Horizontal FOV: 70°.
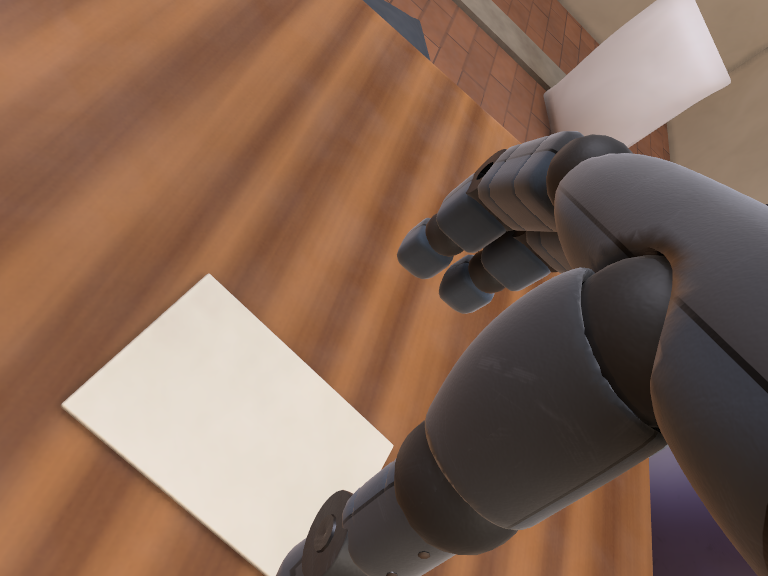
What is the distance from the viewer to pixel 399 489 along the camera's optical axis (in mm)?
90

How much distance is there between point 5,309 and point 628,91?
6.934ft

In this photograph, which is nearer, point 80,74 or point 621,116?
point 80,74

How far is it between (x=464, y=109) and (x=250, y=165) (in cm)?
21.6

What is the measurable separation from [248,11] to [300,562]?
324 mm

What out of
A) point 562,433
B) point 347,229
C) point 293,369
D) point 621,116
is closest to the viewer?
point 562,433

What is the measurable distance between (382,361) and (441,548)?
197mm

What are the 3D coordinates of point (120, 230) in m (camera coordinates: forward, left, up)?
(0.231, 0.112, 0.024)

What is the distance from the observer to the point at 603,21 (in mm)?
3053

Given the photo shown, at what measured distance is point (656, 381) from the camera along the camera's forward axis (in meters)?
0.062

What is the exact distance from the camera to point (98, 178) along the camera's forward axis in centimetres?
23.5

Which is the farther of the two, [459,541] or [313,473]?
[313,473]

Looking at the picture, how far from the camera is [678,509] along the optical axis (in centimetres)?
45.8

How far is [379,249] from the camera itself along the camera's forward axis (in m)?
0.317

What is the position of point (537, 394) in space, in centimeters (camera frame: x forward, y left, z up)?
(7.1, -2.0, -1.4)

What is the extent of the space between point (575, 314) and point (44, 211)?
8.62 inches

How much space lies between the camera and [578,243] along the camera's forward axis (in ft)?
0.295

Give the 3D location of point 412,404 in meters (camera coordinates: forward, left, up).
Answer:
(0.285, -0.015, -0.061)

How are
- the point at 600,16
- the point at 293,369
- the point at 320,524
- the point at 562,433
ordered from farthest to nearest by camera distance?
the point at 600,16, the point at 293,369, the point at 320,524, the point at 562,433

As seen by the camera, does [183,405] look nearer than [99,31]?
Yes

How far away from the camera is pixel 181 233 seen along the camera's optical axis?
24.7 centimetres

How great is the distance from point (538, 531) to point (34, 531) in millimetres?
240

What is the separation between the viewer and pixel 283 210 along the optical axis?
28.7 cm
